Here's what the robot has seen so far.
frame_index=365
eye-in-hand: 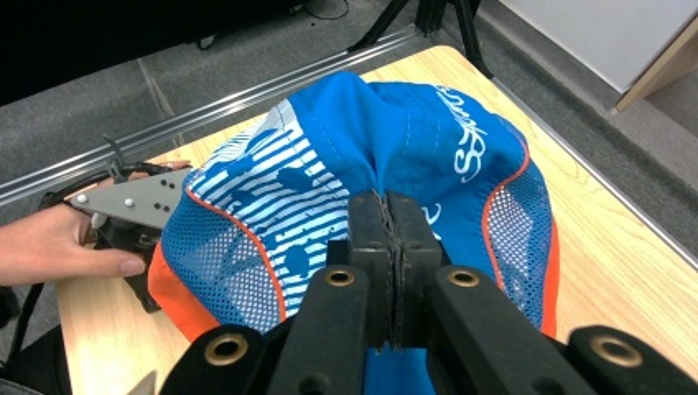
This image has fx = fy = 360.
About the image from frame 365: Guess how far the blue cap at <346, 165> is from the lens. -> 121 mm from the camera.
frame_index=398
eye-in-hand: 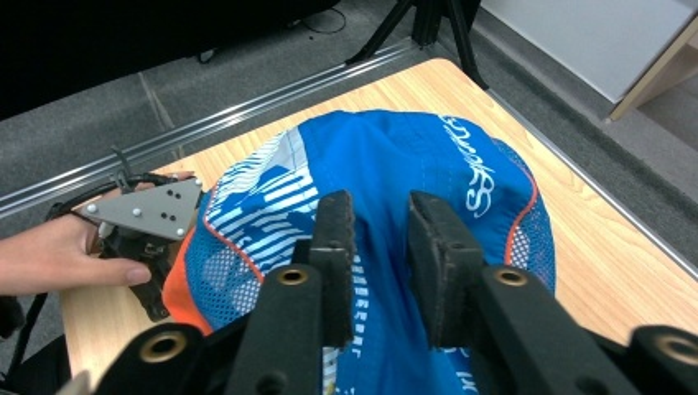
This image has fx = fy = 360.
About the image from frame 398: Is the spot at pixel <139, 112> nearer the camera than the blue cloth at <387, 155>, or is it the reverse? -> The blue cloth at <387, 155> sits closer.
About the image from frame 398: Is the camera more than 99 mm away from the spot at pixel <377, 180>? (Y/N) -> Y
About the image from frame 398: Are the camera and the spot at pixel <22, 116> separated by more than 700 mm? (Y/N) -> Y
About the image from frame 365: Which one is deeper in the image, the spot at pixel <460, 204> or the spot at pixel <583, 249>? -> The spot at pixel <583, 249> is the farther one.
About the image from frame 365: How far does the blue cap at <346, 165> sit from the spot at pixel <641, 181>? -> Roughly 1422 mm in a straight line.
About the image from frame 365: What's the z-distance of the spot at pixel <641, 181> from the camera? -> Approximately 1167 mm.
